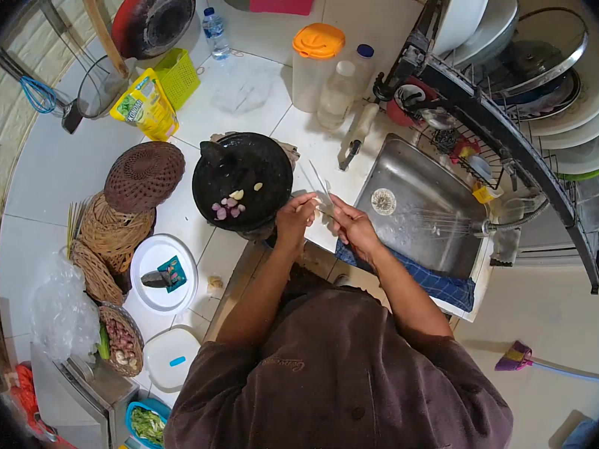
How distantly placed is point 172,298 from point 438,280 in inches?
29.43

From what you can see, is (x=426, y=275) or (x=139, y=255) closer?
(x=139, y=255)

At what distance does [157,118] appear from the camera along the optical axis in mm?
484

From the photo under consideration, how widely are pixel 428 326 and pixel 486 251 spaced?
50.6cm

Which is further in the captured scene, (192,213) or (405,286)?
(192,213)

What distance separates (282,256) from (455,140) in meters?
0.518

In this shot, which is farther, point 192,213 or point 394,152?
point 394,152

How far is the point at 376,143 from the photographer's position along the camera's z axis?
61.7cm

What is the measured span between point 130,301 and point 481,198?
1.206 m

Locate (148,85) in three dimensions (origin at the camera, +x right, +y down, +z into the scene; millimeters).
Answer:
(-383, -346, 404)

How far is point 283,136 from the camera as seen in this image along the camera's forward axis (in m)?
0.609

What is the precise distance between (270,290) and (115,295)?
0.445 m

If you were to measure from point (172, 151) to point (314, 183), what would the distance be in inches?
16.28

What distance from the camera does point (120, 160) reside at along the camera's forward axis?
48.7 cm

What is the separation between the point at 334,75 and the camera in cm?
42.3

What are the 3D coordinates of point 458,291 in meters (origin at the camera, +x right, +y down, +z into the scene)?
(0.497, 0.214, 0.576)

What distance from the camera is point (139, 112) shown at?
1.409 ft

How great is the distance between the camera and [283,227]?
1.469 ft

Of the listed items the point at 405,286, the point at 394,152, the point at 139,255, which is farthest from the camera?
the point at 394,152

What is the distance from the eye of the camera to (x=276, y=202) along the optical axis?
0.549 metres

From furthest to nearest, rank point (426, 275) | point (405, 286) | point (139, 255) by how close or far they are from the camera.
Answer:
1. point (426, 275)
2. point (139, 255)
3. point (405, 286)

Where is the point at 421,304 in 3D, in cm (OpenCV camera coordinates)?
(21.5, 14.3, 35.1)

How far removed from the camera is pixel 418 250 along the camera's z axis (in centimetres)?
73.5
